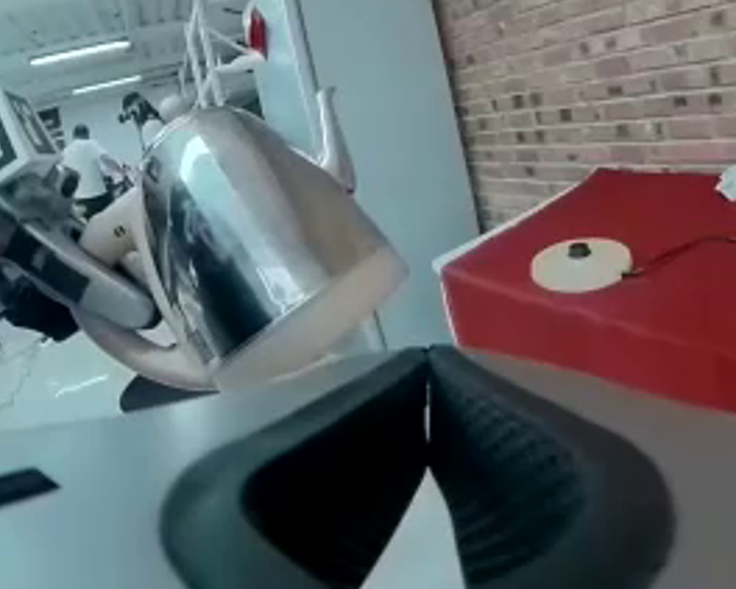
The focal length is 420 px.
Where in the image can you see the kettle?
(257, 235)

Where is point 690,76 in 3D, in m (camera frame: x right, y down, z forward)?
(0.725, -0.437, 0.687)

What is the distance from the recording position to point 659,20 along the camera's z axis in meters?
0.672

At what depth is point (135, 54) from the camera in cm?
434.1

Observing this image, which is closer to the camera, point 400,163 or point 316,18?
point 316,18

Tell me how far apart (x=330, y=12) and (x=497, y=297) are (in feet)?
3.246

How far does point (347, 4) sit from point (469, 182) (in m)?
0.774

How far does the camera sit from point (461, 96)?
1387 millimetres

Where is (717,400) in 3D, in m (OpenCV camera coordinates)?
(0.377, 0.148, 0.399)

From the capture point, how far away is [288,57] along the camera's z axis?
1.104 meters

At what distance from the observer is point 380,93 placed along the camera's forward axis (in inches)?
48.32

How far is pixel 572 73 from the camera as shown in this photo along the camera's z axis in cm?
95.1

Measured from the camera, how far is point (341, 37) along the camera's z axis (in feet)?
3.651

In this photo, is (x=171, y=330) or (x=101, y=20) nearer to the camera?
(x=171, y=330)

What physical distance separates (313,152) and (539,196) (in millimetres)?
746

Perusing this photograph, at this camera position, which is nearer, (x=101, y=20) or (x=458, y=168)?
(x=458, y=168)

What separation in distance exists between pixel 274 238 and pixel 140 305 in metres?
0.108

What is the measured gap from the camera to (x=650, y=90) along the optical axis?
2.583 feet
